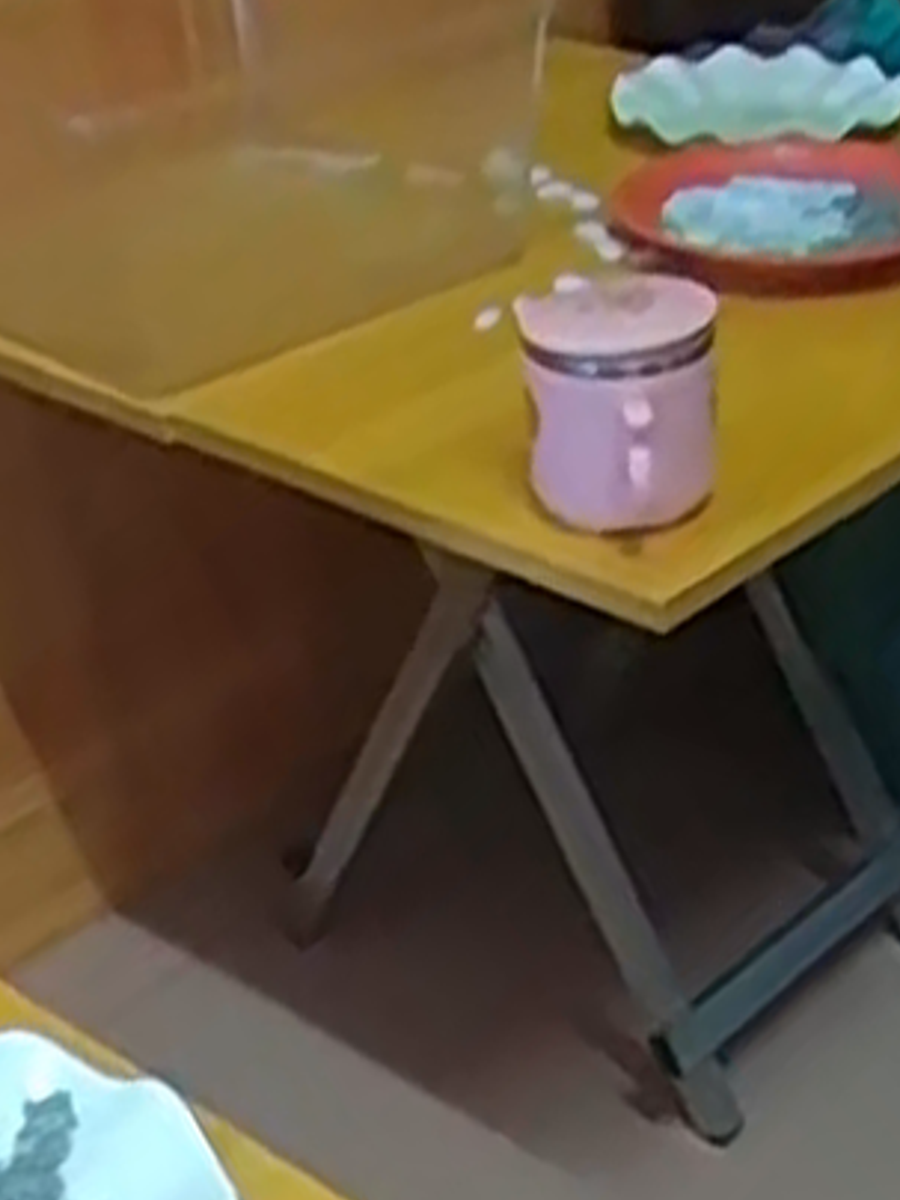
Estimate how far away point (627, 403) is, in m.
0.839
